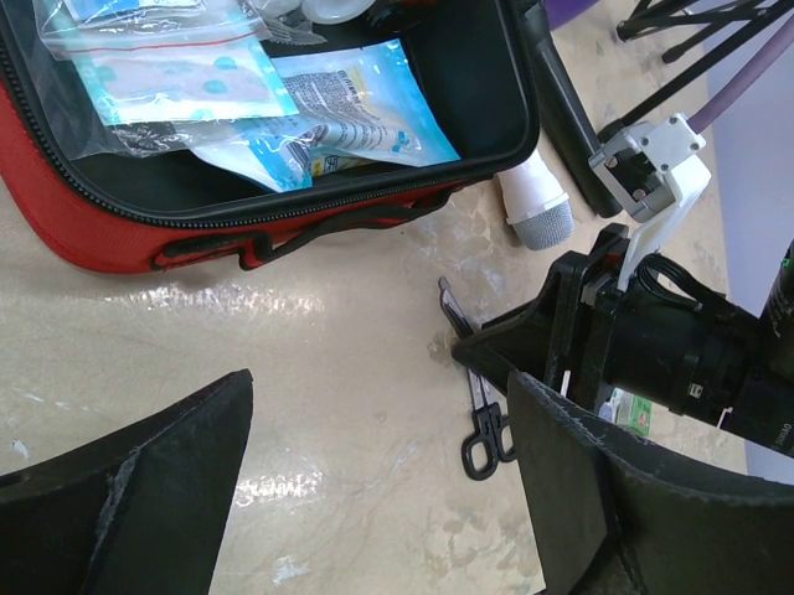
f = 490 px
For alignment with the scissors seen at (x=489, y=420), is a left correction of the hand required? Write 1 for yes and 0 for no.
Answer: 0
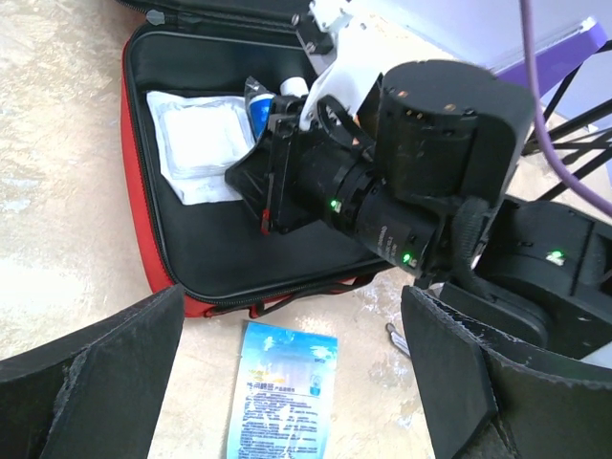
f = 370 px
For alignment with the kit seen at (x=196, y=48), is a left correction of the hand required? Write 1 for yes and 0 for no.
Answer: 1
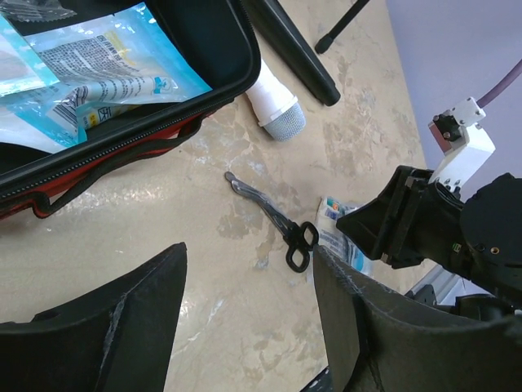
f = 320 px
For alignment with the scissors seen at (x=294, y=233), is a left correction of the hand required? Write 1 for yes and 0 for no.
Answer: 0
